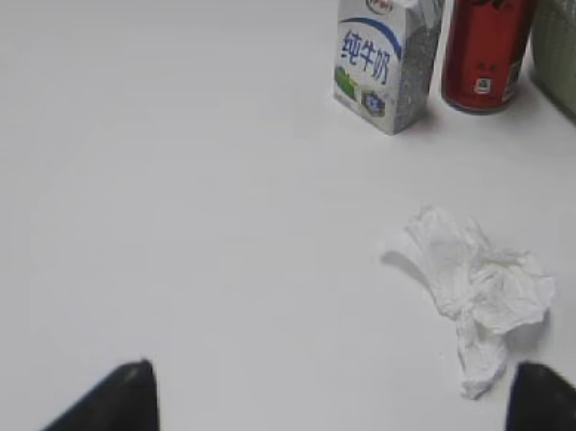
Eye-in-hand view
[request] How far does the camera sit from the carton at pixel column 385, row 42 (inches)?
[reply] 19.5
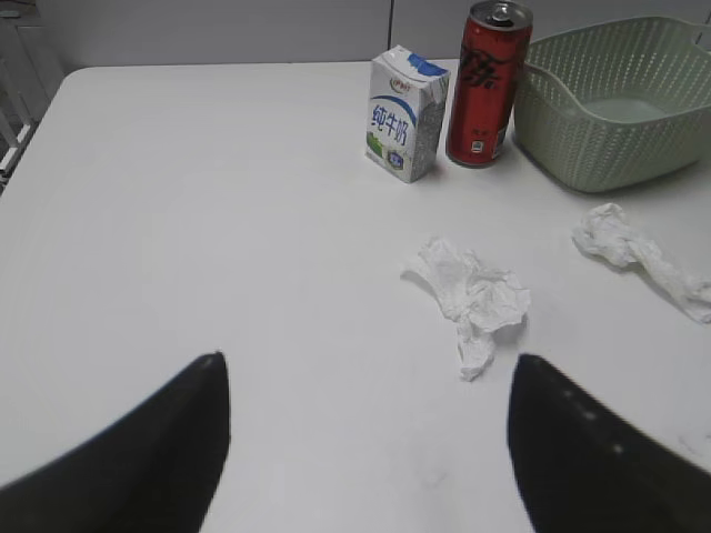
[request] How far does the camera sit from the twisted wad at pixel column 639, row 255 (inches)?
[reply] 17.7
